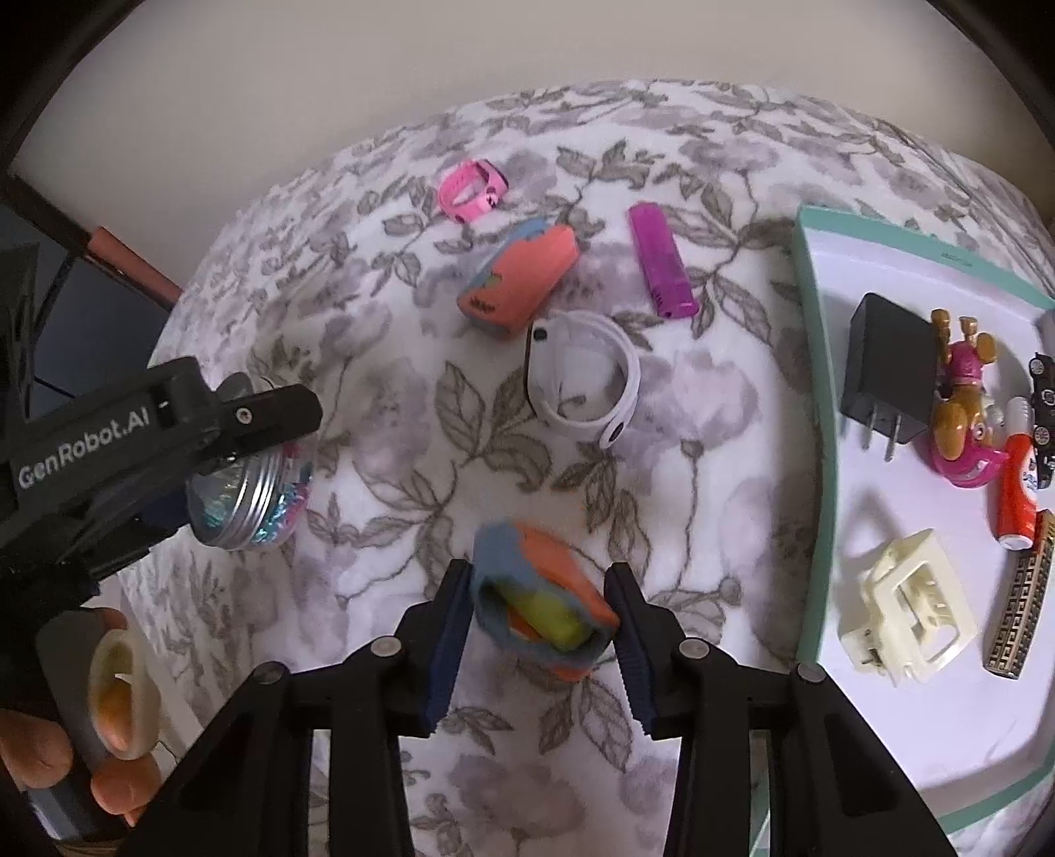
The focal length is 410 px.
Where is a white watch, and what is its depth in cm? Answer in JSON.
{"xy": [583, 380], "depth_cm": 18.5}
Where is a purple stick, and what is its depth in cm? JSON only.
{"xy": [659, 267], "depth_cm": 17.8}
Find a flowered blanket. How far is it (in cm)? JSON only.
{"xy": [396, 370], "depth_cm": 22.4}
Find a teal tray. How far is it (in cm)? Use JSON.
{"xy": [827, 398], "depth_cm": 12.3}
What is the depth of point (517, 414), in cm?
19.1
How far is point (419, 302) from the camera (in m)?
0.23
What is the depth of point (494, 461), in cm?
18.8
